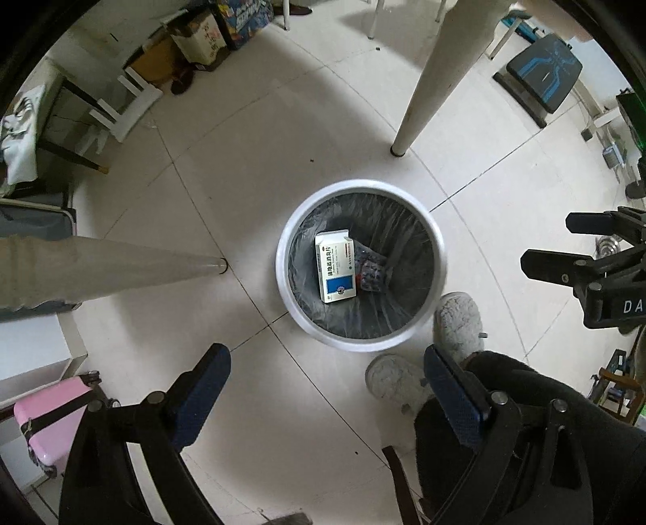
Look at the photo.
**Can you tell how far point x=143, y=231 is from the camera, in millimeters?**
537 mm.

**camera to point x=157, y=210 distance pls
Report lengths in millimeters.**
535 mm.

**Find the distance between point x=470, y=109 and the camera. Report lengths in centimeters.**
50.3 cm.

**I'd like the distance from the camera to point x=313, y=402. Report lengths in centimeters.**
54.6 cm.

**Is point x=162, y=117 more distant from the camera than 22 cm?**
Yes.

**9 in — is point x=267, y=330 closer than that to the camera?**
No.

